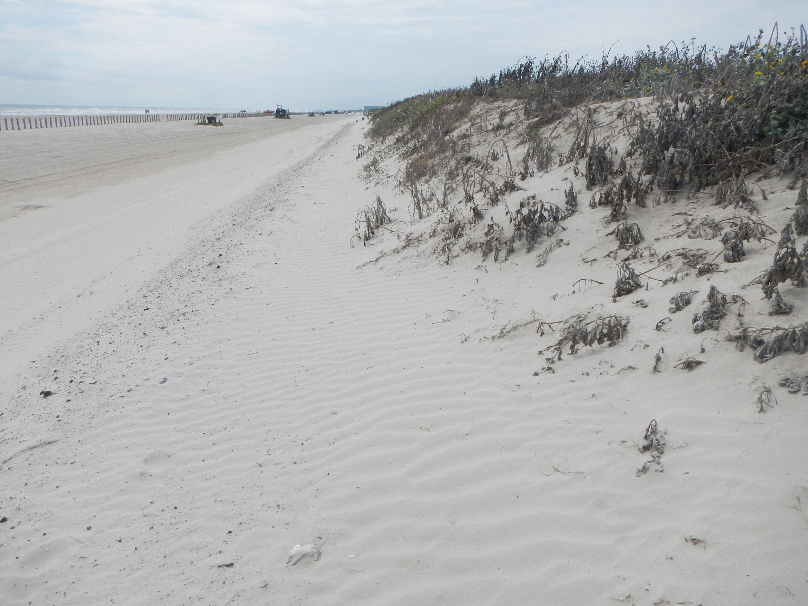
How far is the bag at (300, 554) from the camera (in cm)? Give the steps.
Endpoints: (285, 562), (320, 555)
True size ~ 13.1 cm
Apparent size = sqrt((320 - 285)**2 + (562 - 555)**2) = 36 px
Focal length ~ 650 px
Distance from the camera = focal length * true size / apparent size = 650 * 13.1 / 36 = 236.5 cm
